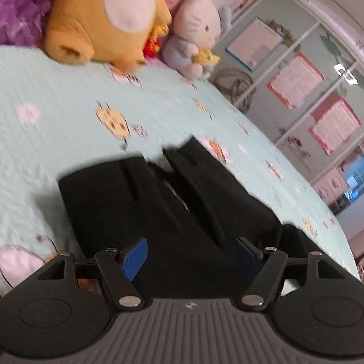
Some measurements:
Give me the depth of the pale mint bedspread seen at (54, 140).
28 cm

Check if the spot at pixel (182, 254) is closer to camera than the white cat seen at (194, 36).
yes

If you measured straight from the pale mint bedspread seen at (54, 140) to the spot at pixel (346, 77) with a ruler, what would you get?
266 cm

Say the depth of the spot at pixel (79, 37).
39 cm

Tell me if the spot at pixel (62, 122) is farther away than the spot at pixel (55, 196).
yes

how far away is the spot at pixel (297, 116) from the camera in this shot
202 cm

200 cm: is the spot at pixel (265, 200) farther than that from the camera?
no

